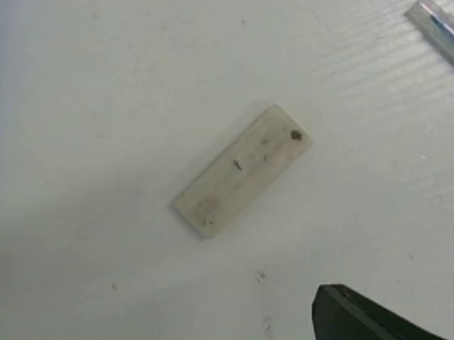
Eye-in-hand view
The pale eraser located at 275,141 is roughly 2.0 centimeters across.
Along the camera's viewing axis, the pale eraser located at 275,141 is 23.3 centimeters out.
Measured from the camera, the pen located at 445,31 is 22.2 centimeters away.
